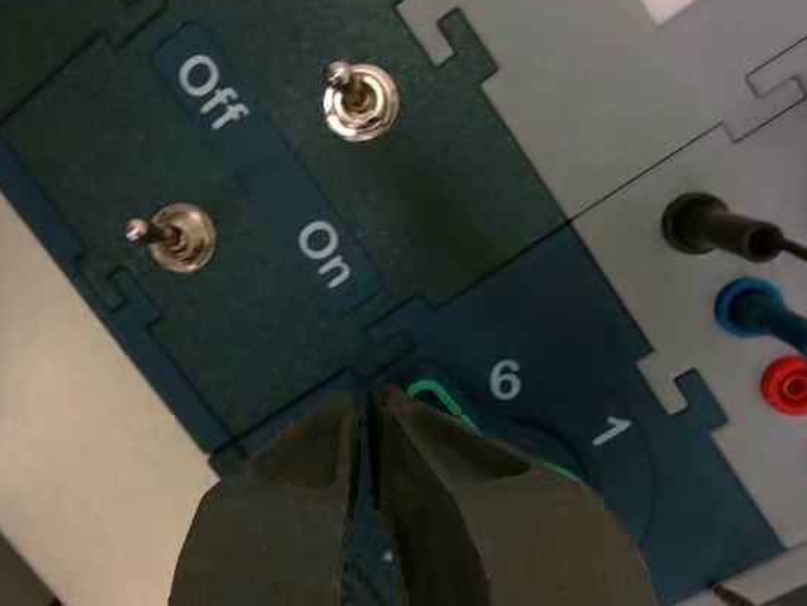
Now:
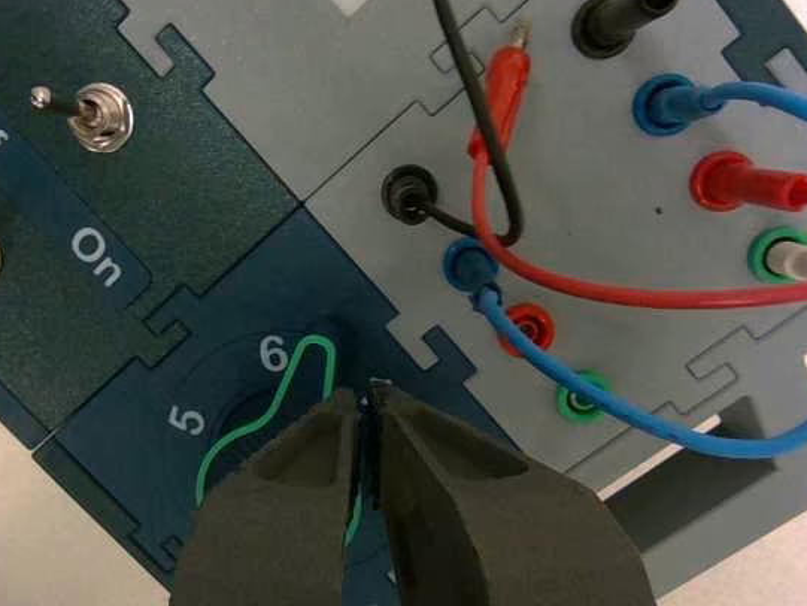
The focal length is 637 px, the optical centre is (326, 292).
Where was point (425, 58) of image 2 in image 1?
[741, 79]
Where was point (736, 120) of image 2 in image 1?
out of view
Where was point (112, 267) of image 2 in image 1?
[341, 268]
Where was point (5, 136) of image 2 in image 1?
[245, 111]
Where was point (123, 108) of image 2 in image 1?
[389, 95]
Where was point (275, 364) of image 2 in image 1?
[504, 392]
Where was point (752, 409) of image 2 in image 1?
out of view
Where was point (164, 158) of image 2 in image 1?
[423, 156]
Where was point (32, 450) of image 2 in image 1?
[208, 454]
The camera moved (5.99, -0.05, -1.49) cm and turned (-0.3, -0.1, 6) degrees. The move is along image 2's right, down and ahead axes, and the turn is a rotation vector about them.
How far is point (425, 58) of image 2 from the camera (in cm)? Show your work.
Match in image 1: (741, 79)
Lens distortion: small
Corrected for the turn = (741, 79) rotated by (0.3, 0.1, -6) degrees = (719, 33)
Parallax in x = 719 − 425 = 294 px
Pixels from centre = 719 − 326 = 393 px
Depth = (focal length × move right − pixels from centre × move ahead) / parallax = (637 × 5.99 − 393 × (-1.49)) / 294 = (3815.63 − (-585.57)) / 294 = 4401.2 / 294 = 15.0 cm
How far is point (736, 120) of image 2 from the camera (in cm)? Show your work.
Match in image 1: out of view, so can't triangulate
Depth by eye ≈ 14.4 cm
